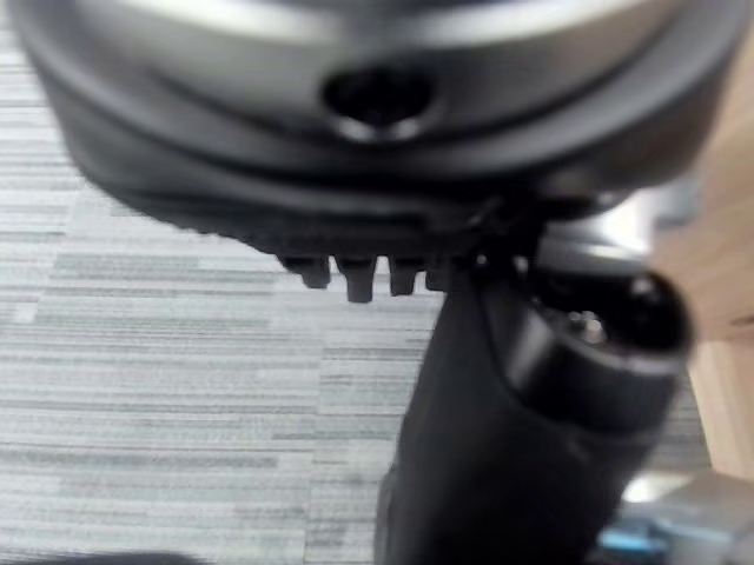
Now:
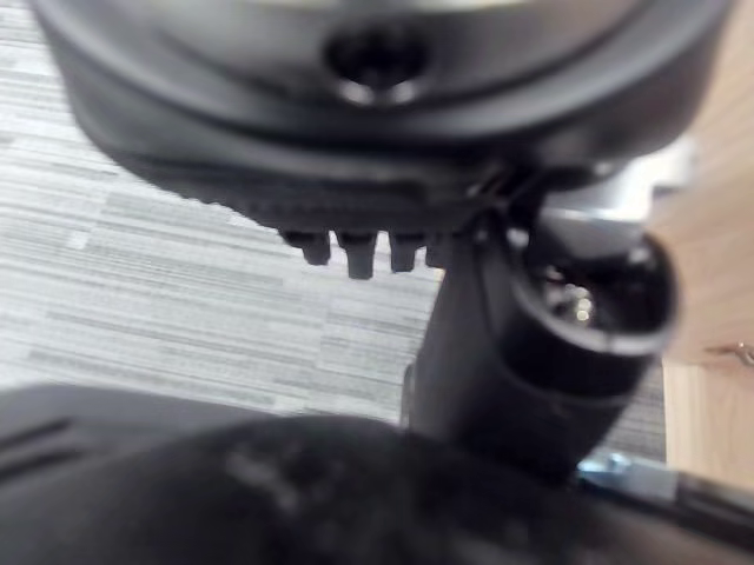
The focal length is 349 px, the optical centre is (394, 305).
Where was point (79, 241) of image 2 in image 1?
[27, 314]
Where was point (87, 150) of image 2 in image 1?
[27, 212]
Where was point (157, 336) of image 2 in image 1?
[129, 408]
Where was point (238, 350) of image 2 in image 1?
[227, 408]
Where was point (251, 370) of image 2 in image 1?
[245, 429]
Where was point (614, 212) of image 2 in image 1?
moved
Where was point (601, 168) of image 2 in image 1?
moved
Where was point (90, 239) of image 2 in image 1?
[39, 310]
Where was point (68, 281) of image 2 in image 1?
[19, 362]
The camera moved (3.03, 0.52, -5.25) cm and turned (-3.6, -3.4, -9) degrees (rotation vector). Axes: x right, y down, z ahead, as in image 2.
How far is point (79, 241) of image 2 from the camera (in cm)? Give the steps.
In image 1: (27, 314)
Lens distortion: small
With the camera's turn undone = (27, 314) rotated by (3.6, 3.4, 9) degrees = (71, 239)
Shift in x = 71 - 79 = -8 px, too small to triangulate
Estimated depth ~ 63.1 cm
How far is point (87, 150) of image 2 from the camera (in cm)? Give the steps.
In image 1: (27, 212)
Lens distortion: small
With the camera's turn undone = (27, 212) rotated by (3.6, 3.4, 9) degrees = (80, 141)
Shift in y = 141 - 150 = -9 px, too small to triangulate
Estimated depth ~ 68.9 cm
